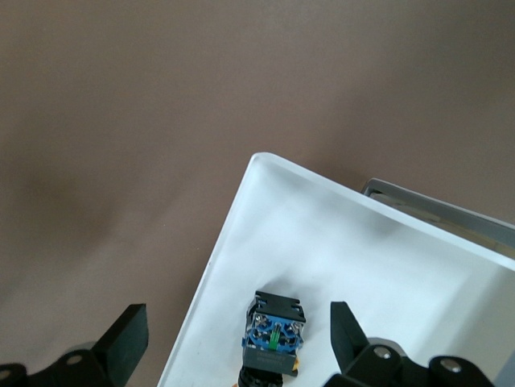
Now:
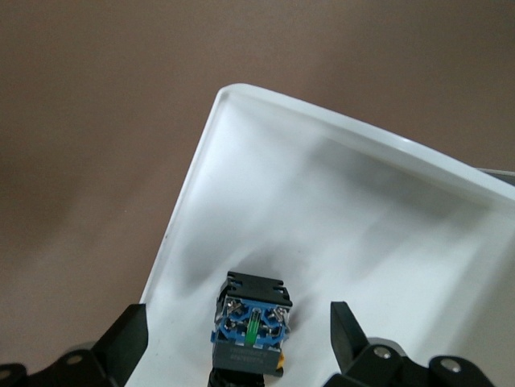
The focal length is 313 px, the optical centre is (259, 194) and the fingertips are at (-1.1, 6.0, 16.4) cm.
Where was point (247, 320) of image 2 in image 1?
[270, 331]
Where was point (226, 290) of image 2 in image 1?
[255, 307]
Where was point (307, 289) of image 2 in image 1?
[319, 307]
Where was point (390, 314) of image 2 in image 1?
[389, 330]
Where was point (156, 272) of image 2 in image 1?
[200, 291]
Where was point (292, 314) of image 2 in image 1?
[306, 328]
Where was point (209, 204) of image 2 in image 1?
[243, 240]
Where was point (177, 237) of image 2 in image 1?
[217, 264]
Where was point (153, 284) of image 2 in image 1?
[197, 298]
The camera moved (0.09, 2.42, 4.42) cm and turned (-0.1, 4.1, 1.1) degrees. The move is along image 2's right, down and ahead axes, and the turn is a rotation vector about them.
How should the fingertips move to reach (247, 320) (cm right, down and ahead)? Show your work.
Same point in image 1: (270, 331)
Lens distortion: small
Without the rotation = (270, 331) rotated by (0.1, -4.1, -1.1) degrees = (250, 330)
Parallax in y = 330 − 320 = 10 px
Pixels from centre = 330 − 194 = 136 px
Depth = (focal length × move down − pixels from centre × move ahead) / parallax = (313 × 2.42 − 136 × 4.42) / 10 = (757.46 − 601.12) / 10 = 156.34 / 10 = 15.6 cm
Right of the camera = (x − centre x) × depth / focal length = (247 − 259) × 15.6 / 313 = -0.6 cm
Down from the camera = (y − centre y) × depth / focal length = (320 − 194) × 15.6 / 313 = 6.3 cm
From the fingertips = (right, down, depth) − fingertips = (-0.6, 6.3, 15.6) − (-1.1, 6.0, 16.4) = (0.5, 0.3, -0.8) cm
Between the fingers? yes
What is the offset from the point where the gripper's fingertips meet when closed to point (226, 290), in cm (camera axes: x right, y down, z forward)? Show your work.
Same point in image 1: (255, 307)
Lens distortion: small
Without the rotation = (255, 307) rotated by (0.1, -4.1, -1.1) degrees = (235, 307)
Parallax in y = 307 − 290 = 17 px
Pixels from centre = 307 − 194 = 113 px
Depth = (focal length × move down − pixels from centre × move ahead) / parallax = (313 × 2.42 − 113 × 4.42) / 17 = (757.46 − 499.46) / 17 = 258 / 17 = 15.2 cm
Right of the camera = (x − centre x) × depth / focal length = (226 − 259) × 15.2 / 313 = -1.6 cm
Down from the camera = (y − centre y) × depth / focal length = (290 − 194) × 15.2 / 313 = 4.7 cm
From the fingertips = (right, down, depth) − fingertips = (-1.6, 4.7, 15.2) − (-1.1, 6.0, 16.4) = (-0.5, -1.3, -1.2) cm
Between the fingers? maybe
